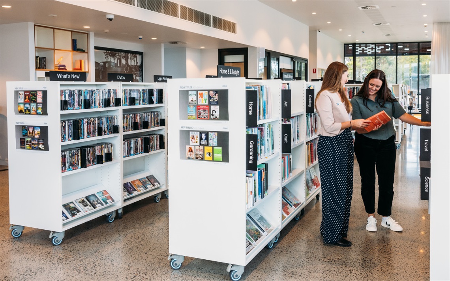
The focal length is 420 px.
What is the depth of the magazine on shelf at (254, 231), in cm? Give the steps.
Opposite edges: (246, 216), (263, 235)
True size: about 22.1 cm
Apparent size = sqrt((263 - 246)^2 + (235 - 216)^2) = 25 px
Depth = focal length * true size / apparent size = 420 * 22.1 / 25 = 371.3 cm
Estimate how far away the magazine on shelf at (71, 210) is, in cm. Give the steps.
Opposite edges: (62, 205), (82, 213)
True size: about 22.4 cm
Apparent size = sqrt((82 - 62)^2 + (213 - 205)^2) = 22 px
Depth = focal length * true size / apparent size = 420 * 22.4 / 22 = 427.6 cm
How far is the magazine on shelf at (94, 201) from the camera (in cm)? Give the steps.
Opposite edges: (89, 195), (100, 207)
True size: about 18.1 cm
Apparent size = sqrt((100 - 89)^2 + (207 - 195)^2) = 16 px
Depth = focal length * true size / apparent size = 420 * 18.1 / 16 = 475.1 cm
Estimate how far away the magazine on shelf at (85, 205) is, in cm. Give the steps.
Opposite edges: (79, 198), (89, 210)
True size: about 17.6 cm
Apparent size = sqrt((89 - 79)^2 + (210 - 198)^2) = 16 px
Depth = focal length * true size / apparent size = 420 * 17.6 / 16 = 462.0 cm
